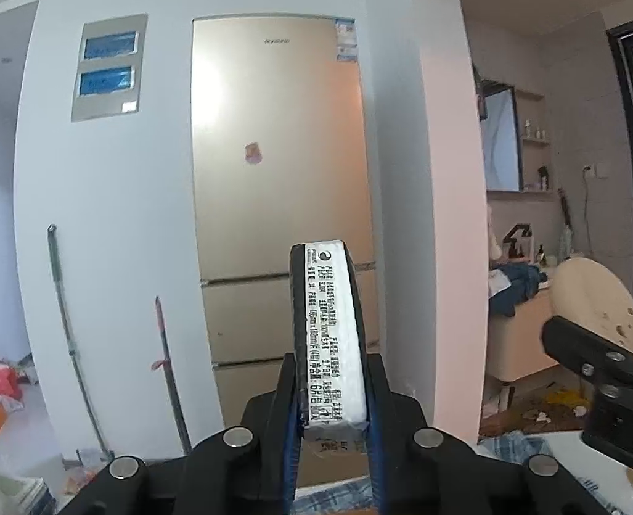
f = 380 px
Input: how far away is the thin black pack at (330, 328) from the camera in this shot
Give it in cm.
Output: 10.6cm.
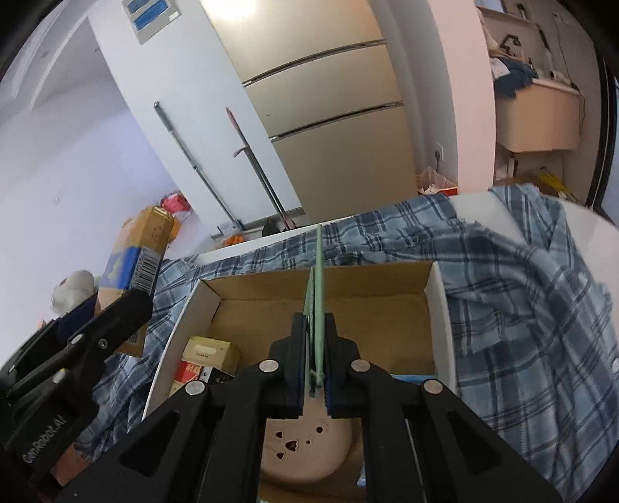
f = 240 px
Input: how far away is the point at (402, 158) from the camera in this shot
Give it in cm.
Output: 83.6cm.
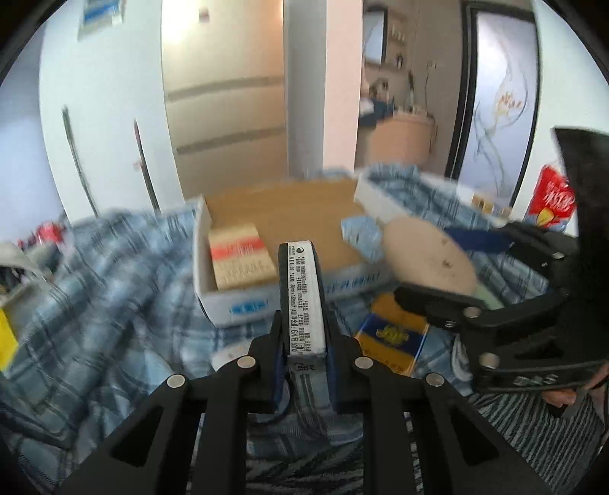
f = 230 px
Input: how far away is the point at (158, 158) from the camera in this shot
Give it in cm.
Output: 115.4cm.
